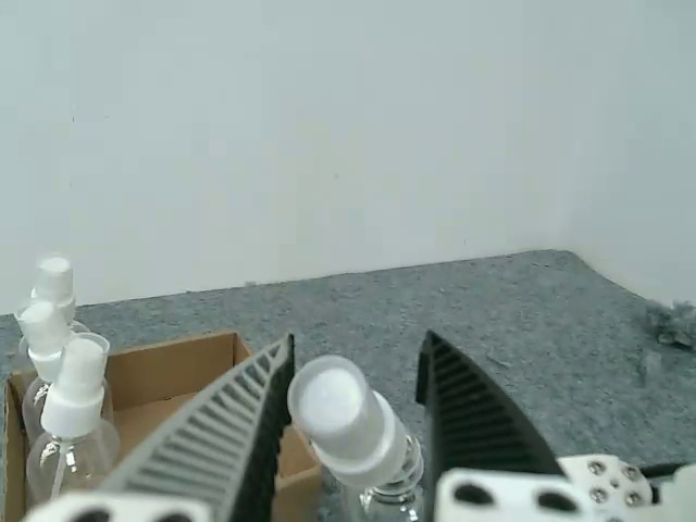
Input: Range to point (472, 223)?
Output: roughly 71.3 cm
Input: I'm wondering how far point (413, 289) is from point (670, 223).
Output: roughly 36.5 cm
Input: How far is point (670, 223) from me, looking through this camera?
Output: roughly 66.6 cm
